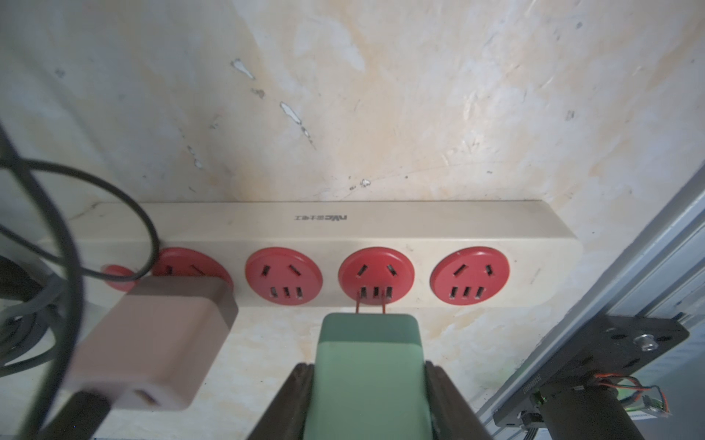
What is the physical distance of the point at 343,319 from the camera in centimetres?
9.1

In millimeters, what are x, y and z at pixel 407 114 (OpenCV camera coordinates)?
(20, -45, 102)

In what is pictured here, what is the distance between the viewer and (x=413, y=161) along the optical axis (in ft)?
0.37

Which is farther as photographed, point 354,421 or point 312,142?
point 312,142

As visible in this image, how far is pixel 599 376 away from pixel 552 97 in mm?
227

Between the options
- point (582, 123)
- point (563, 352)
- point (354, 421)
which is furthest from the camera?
point (563, 352)

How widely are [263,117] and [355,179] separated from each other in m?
0.05

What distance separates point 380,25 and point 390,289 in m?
0.10

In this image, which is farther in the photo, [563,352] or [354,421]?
[563,352]

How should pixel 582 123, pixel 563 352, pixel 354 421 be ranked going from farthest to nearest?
pixel 563 352 > pixel 582 123 > pixel 354 421

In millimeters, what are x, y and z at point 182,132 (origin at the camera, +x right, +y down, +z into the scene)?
(-76, -40, 105)

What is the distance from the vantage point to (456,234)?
10.5 cm

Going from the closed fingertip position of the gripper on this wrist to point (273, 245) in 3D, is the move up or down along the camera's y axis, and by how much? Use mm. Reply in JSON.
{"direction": "up", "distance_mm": 45}

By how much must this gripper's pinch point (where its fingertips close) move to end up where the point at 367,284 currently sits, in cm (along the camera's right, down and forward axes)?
(0.3, -2.8, 1.7)

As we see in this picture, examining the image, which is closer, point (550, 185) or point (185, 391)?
point (185, 391)

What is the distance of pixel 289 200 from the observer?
12.5 cm

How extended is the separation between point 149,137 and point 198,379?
0.10 metres

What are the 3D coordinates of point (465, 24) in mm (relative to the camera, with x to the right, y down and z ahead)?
(36, -67, 85)

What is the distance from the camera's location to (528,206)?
12.0cm

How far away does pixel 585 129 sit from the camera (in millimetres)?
105

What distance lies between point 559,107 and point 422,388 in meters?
0.11

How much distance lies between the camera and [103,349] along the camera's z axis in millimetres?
82

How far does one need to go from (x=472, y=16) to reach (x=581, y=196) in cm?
9.9

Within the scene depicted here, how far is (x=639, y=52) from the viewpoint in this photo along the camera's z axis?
0.09 meters

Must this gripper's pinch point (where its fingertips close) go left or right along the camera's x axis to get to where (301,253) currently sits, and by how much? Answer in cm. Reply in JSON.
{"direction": "left", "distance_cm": 2.5}

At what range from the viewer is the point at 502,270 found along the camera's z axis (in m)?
0.11

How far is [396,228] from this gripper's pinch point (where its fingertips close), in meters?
0.06
